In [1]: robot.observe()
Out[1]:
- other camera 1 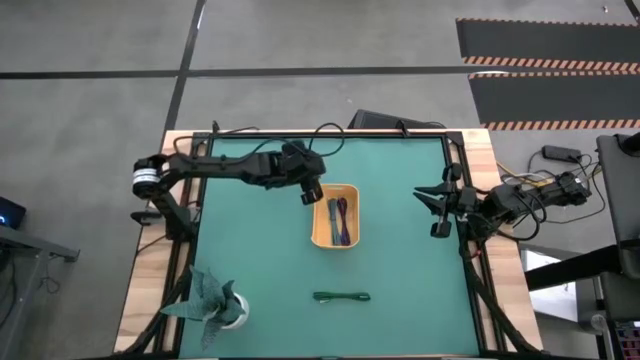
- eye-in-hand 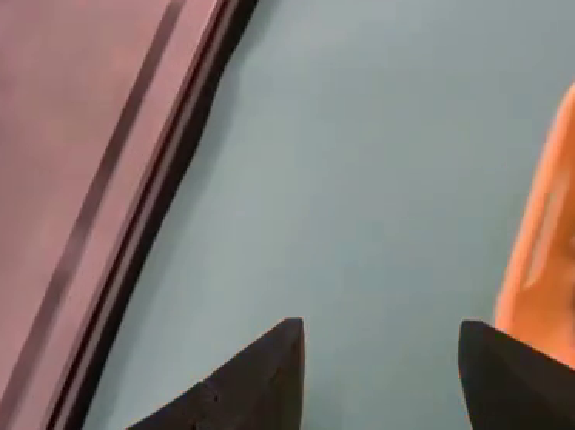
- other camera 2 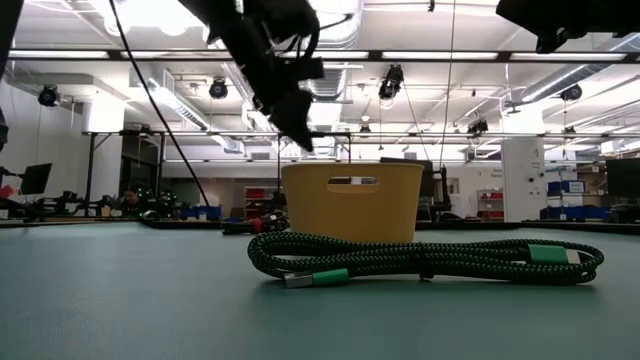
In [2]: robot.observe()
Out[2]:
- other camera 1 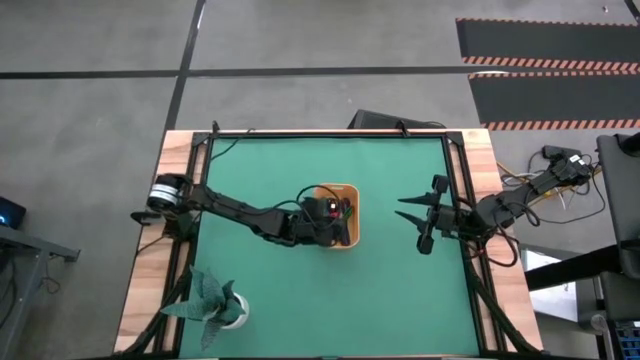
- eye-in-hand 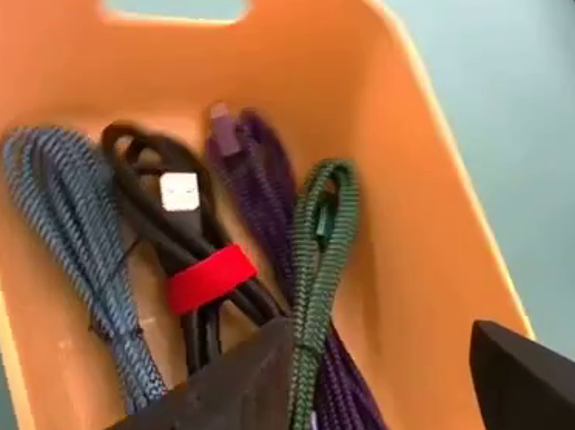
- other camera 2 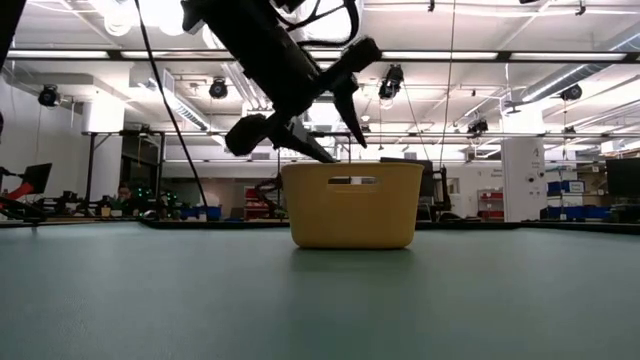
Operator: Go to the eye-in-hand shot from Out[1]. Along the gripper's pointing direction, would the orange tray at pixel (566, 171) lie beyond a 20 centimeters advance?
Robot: No
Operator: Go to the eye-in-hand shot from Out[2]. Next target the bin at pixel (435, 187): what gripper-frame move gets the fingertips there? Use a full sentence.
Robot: Along the gripper's own axes, the bin at pixel (435, 187) is offset from the fingertips by 2.5 centimeters right, 1.6 centimeters up and 8.2 centimeters forward.
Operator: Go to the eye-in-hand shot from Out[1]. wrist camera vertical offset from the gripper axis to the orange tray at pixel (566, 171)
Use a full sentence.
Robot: In the gripper frame, the vertical correction needed to align with the orange tray at pixel (566, 171) is 2.1 centimeters up.
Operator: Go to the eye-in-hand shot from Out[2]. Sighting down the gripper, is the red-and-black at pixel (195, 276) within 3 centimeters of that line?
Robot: No
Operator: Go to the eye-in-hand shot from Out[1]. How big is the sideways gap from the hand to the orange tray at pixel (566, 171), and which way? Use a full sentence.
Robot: Centering the tool tip on the orange tray at pixel (566, 171) calls for a sideways translation of 7.5 centimeters right.
